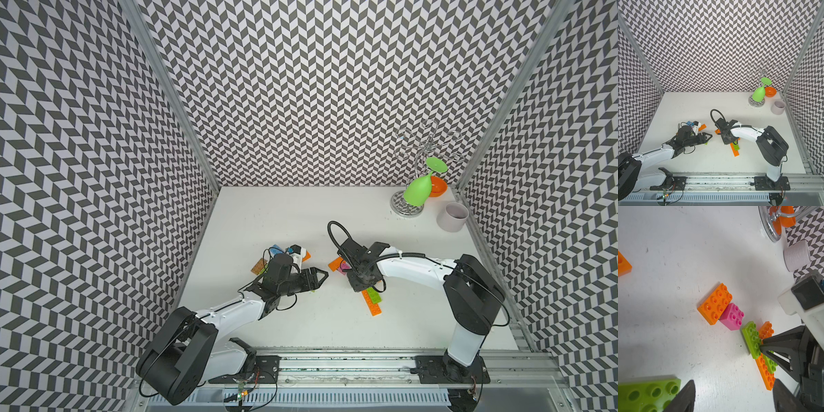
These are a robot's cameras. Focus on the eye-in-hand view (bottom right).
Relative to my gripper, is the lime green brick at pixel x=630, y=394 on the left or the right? left
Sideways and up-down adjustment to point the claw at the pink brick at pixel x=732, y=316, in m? right 0.009 / up 0.003
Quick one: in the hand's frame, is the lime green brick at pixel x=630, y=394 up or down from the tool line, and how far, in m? down 0.011
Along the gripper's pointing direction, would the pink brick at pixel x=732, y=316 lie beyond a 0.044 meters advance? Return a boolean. True
